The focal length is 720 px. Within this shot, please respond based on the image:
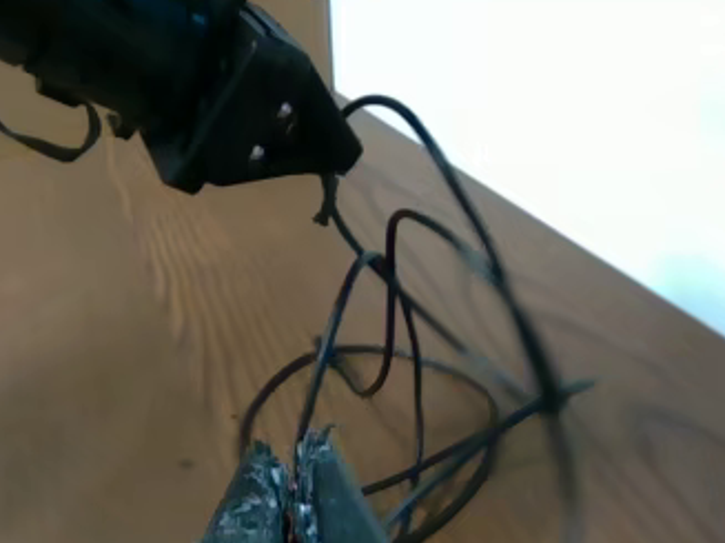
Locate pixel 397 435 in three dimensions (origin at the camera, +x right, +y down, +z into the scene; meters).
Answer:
(0.020, 0.101, 0.454)

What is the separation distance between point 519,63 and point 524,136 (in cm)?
6.5

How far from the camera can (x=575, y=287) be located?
588 millimetres

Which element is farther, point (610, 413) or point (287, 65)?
point (610, 413)

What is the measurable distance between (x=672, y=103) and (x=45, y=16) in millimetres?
430

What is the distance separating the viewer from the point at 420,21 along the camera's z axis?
2.607 feet

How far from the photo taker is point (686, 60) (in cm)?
49.6

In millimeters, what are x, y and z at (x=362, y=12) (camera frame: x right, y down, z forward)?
(-2, -331, 916)

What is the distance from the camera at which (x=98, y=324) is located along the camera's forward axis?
0.565m

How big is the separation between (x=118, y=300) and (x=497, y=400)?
320 mm

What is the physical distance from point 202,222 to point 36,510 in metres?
0.363

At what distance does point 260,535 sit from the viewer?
0.076 m

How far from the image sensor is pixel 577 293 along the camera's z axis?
0.582m

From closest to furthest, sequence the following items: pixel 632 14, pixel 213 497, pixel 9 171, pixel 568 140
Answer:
pixel 213 497 < pixel 632 14 < pixel 568 140 < pixel 9 171

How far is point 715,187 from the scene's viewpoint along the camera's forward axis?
1.651 feet

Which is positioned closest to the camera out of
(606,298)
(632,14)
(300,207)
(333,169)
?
(333,169)

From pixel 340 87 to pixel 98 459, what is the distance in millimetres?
736

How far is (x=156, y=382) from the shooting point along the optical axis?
50.0cm

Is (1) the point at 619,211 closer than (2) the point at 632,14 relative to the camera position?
No

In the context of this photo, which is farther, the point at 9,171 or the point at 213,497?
the point at 9,171

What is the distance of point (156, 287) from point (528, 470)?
1.123 ft

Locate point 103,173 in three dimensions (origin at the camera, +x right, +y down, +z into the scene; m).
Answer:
(-0.313, -0.118, 0.833)

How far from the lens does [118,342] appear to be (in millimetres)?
543
